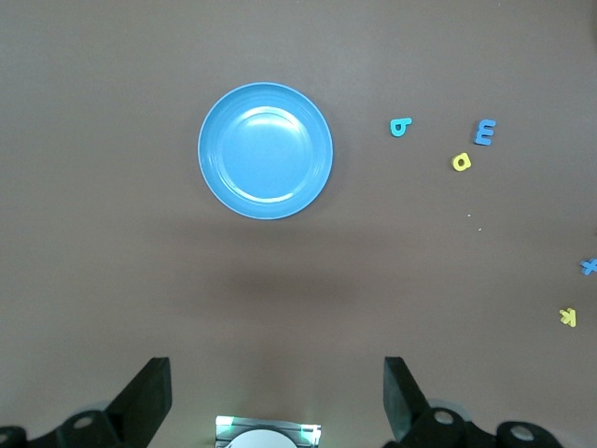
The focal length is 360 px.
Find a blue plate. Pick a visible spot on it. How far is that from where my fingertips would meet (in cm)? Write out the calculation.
Where the fingertips would meet: at (278, 364), depth ≈ 16.4 cm
Blue plate: at (264, 149), depth ≈ 54.5 cm
Forward = object depth - fingertip depth = 54.5 - 16.4 = 38.1 cm
Right of the fingertips ≈ -4.5 cm
Down from the fingertips ≈ -18.0 cm
Total distance = sqrt(forward^2 + right^2 + down^2) = sqrt(38.1^2 + (-4.5)^2 + (-18.0)^2) = 42.4 cm
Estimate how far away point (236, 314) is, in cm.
61.8
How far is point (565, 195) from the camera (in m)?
0.573
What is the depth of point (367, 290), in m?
0.609
